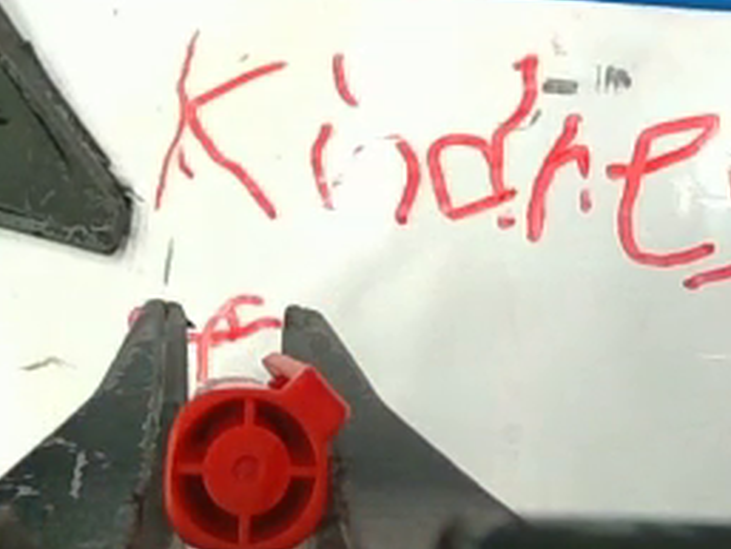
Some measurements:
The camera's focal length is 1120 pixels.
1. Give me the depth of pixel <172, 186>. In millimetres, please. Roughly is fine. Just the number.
251
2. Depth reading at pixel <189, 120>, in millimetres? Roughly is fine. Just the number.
250
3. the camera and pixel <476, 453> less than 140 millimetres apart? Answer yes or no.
No.
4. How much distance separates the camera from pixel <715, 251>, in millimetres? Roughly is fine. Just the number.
232
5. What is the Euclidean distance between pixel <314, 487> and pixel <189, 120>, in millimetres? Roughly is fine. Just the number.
173
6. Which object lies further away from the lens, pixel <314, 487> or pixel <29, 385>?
pixel <29, 385>
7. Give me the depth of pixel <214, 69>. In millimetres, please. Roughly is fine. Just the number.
248
